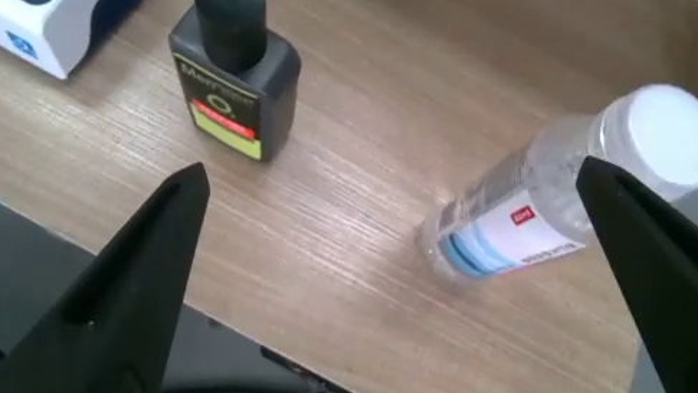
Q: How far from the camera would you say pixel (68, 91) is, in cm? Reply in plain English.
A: Roughly 33cm.
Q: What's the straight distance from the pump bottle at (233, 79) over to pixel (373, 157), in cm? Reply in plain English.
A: About 14cm apart.
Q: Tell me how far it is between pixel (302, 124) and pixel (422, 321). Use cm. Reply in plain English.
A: I'd say 17cm.
